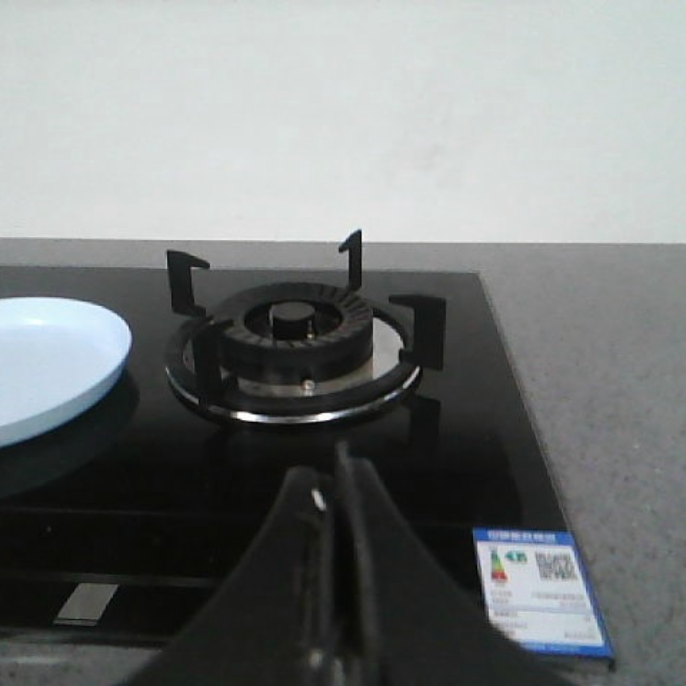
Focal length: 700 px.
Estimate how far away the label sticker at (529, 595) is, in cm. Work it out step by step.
Actual size ≈ 4.5 cm
Edges: (486, 604), (587, 585)
Apparent size = sqrt((587 - 486)^2 + (604 - 585)^2) = 103 px
Depth = focal length * actual size / apparent size = 700 * 4.5 / 103 = 30.6 cm
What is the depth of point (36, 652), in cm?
28.2
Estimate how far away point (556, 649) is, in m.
0.27
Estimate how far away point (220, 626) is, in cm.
7.1
